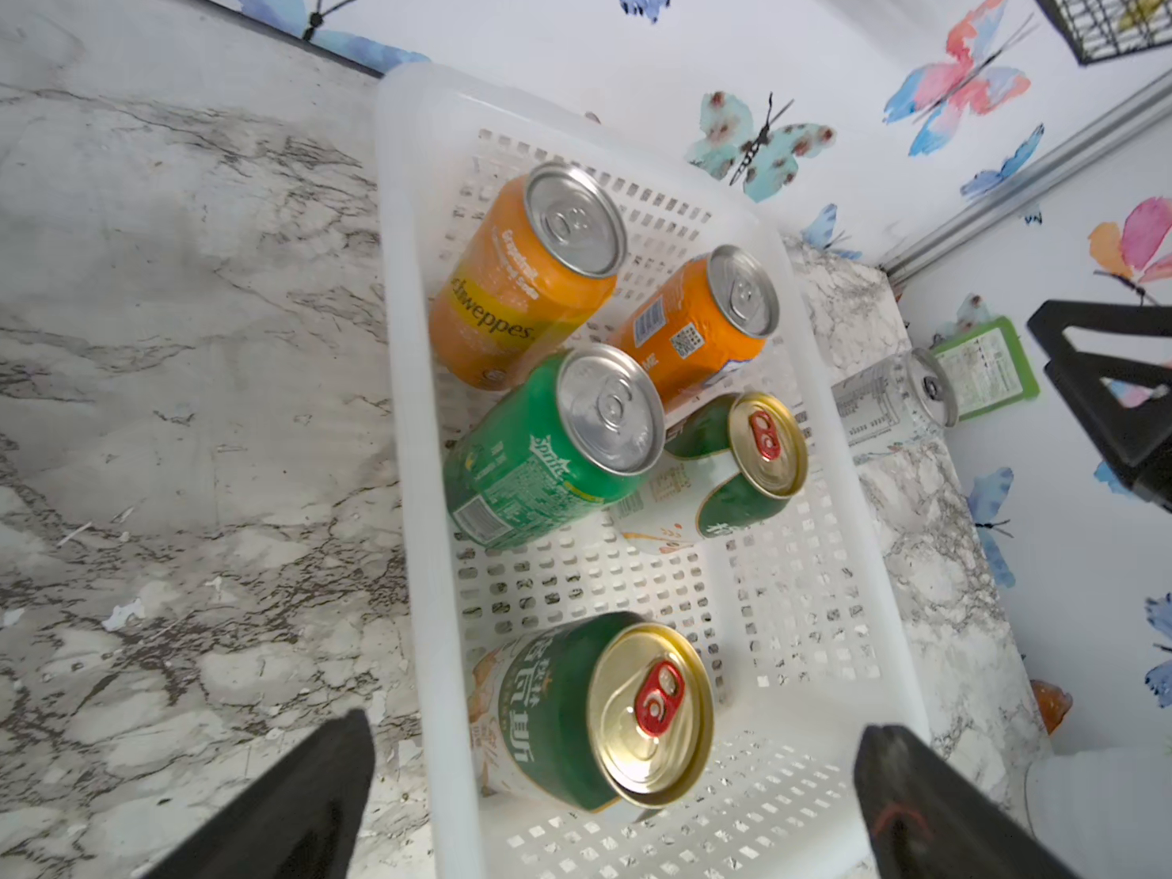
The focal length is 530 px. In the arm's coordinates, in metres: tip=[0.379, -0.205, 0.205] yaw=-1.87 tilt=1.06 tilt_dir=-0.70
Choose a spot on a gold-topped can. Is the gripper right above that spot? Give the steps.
Gold-topped can: pixel (591, 708)
Where the gripper would land: (456, 742)
Error right in the picture ≈ 0.035 m
Error up in the picture ≈ 0.008 m
Picture right, in the arm's axes = (cos(yaw), sin(yaw)) = (cos(-1.87), sin(-1.87)) = (-0.295, -0.956)
Picture up, in the arm's axes = (-sin(yaw), cos(yaw)) = (0.956, -0.295)
Move = error right × picture right + error up × picture up = 0.035 × (-0.295, -0.956) + 0.008 × (0.956, -0.295) = (-0.003, -0.036) m
Goal = tip + move = (0.379, -0.205) + (-0.003, -0.036) = (0.376, -0.241) m
Length of the move = √((-0.003)² + (-0.036)²) = 0.036 m
Lined up (within 0.02 m)? 0.036 ≥ 0.02, so no
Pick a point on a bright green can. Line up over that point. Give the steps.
Bright green can: pixel (565, 444)
Where the gripper would land: (456, 742)
Error right in the picture ≈ 0.024 m
Error up in the picture ≈ 0.090 m
Picture right, in the arm's axes = (cos(yaw), sin(yaw)) = (cos(-1.87), sin(-1.87)) = (-0.295, -0.956)
Picture up, in the arm's axes = (-sin(yaw), cos(yaw)) = (0.956, -0.295)
Move = error right × picture right + error up × picture up = 0.024 × (-0.295, -0.956) + 0.090 × (0.956, -0.295) = (0.079, -0.049) m
Goal = tip + move = (0.379, -0.205) + (0.079, -0.049) = (0.458, -0.254) m
Length of the move = √(0.079² + (-0.049)²) = 0.093 m
Lined up before moving (within 0.02 m)? 0.093 ≥ 0.02, so no
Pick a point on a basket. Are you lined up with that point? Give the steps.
Basket: pixel (776, 599)
Where the gripper would land: (456, 742)
Error right in the picture ≈ 0.220 m
Error up in the picture ≈ 0.072 m
Picture right, in the arm's axes = (cos(yaw), sin(yaw)) = (cos(-1.87), sin(-1.87)) = (-0.295, -0.956)
Picture up, in the arm's axes = (-sin(yaw), cos(yaw)) = (0.956, -0.295)
Move = error right × picture right + error up × picture up = 0.220 × (-0.295, -0.956) + 0.072 × (0.956, -0.295) = (0.004, -0.232) m
Goal = tip + move = (0.379, -0.205) + (0.004, -0.232) = (0.383, -0.437) m
Length of the move = √(0.004² + (-0.232)²) = 0.232 m
Lined up (within 0.02 m)? 0.232 ≥ 0.02, so no
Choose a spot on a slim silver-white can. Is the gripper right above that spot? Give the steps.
Slim silver-white can: pixel (898, 405)
Where the gripper would land: (456, 742)
Error right in the picture ≈ 0.245 m
Error up in the picture ≈ 0.170 m
Picture right, in the arm's axes = (cos(yaw), sin(yaw)) = (cos(-1.87), sin(-1.87)) = (-0.295, -0.956)
Picture up, in the arm's axes = (-sin(yaw), cos(yaw)) = (0.956, -0.295)
Move = error right × picture right + error up × picture up = 0.245 × (-0.295, -0.956) + 0.170 × (0.956, -0.295) = (0.090, -0.284) m
Goal = tip + move = (0.379, -0.205) + (0.090, -0.284) = (0.469, -0.489) m
Length of the move = √(0.090² + (-0.284)²) = 0.298 m
Lined up (within 0.02 m)? 0.298 ≥ 0.02, so no
